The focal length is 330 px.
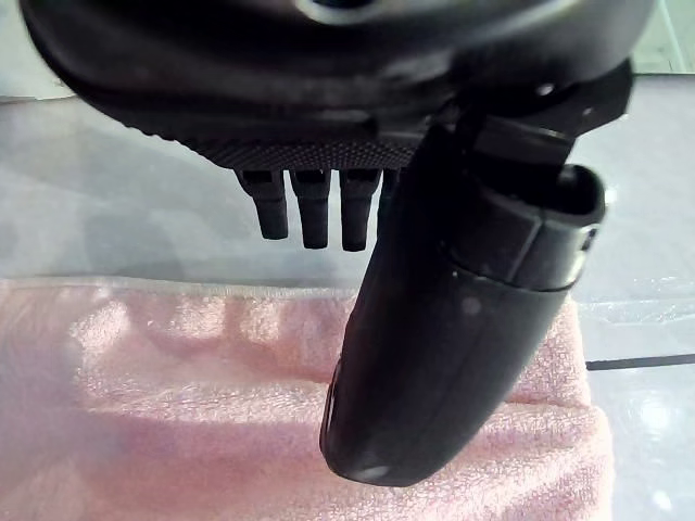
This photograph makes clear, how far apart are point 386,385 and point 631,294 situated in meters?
0.227

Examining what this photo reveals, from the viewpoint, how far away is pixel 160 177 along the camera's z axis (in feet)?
0.739

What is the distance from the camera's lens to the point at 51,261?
212 millimetres

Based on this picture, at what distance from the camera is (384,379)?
2.41 inches

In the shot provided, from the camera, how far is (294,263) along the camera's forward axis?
0.713ft

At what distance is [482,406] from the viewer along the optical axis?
0.060m

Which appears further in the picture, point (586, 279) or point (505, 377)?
point (586, 279)

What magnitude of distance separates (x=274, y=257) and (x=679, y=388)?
10.60 inches

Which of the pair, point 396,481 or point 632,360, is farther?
point 632,360

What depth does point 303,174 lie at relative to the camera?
0.390 feet

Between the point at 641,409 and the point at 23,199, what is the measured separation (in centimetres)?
42.2

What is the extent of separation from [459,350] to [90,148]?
0.289 m

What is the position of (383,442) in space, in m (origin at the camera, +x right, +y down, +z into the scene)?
(0.004, 0.035, 0.068)

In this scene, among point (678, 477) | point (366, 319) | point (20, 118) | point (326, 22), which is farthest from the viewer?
point (20, 118)

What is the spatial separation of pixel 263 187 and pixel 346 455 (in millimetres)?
93

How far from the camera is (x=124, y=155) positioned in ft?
0.747

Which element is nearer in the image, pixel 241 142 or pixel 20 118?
pixel 241 142

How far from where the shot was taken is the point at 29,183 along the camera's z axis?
0.730 feet

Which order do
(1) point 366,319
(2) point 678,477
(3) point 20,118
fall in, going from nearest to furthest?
(1) point 366,319 → (2) point 678,477 → (3) point 20,118

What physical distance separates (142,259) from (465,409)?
0.227 m

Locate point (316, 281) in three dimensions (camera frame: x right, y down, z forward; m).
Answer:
(-0.030, 0.005, 0.215)

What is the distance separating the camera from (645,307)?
0.690ft

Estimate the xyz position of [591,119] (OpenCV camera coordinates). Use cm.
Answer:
(3.4, -2.3, 4.8)
